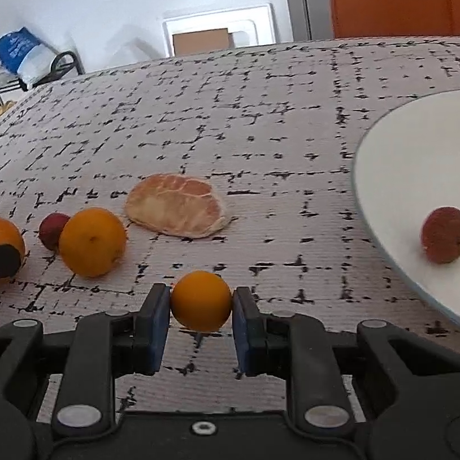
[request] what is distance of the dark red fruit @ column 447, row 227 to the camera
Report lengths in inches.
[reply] 6.7 inches
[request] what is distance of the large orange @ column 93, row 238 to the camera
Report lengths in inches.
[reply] 8.6 inches
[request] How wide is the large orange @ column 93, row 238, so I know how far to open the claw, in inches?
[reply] 1.4 inches
